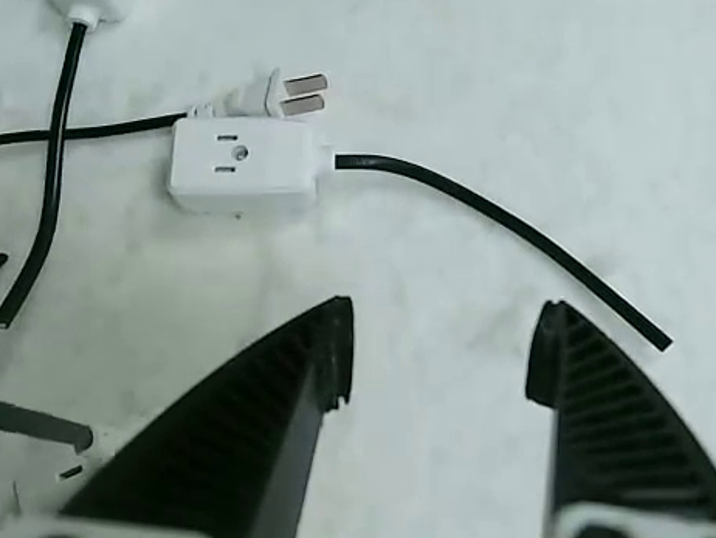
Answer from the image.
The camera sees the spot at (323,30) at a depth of 26.9 cm.
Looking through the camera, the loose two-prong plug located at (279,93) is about 25.7 cm away.
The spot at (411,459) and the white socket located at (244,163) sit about 10.9 cm from each other.
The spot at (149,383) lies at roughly 23.2 cm from the camera.
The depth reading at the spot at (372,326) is 23.1 cm.
